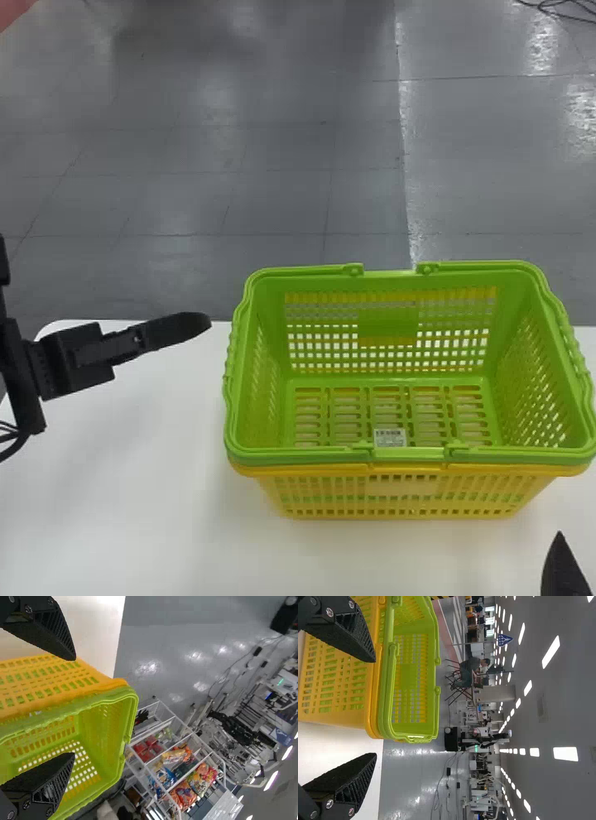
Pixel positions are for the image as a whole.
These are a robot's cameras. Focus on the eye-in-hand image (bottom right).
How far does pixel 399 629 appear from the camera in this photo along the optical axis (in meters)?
0.537

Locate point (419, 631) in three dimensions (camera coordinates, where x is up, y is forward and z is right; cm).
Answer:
(22.3, 53.8, -8.8)

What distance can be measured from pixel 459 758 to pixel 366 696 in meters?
6.433

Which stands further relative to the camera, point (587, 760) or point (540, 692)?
point (540, 692)

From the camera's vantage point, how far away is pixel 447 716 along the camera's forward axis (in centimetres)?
497.4

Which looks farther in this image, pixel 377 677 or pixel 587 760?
pixel 587 760

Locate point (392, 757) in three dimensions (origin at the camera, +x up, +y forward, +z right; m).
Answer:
(-0.567, 2.061, -0.634)

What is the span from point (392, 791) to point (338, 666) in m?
2.014

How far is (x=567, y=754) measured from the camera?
151.03 inches

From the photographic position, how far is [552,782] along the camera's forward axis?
184.74 inches

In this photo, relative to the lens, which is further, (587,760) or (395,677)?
(587,760)

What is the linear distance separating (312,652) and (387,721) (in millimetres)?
216

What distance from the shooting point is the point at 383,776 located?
1.863 metres

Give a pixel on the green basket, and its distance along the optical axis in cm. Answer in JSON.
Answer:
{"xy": [410, 675], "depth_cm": 52.2}

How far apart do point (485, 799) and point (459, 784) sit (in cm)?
188.0

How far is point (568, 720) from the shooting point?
12.321 ft

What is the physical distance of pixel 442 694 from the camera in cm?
457.7

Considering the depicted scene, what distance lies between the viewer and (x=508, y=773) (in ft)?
28.630
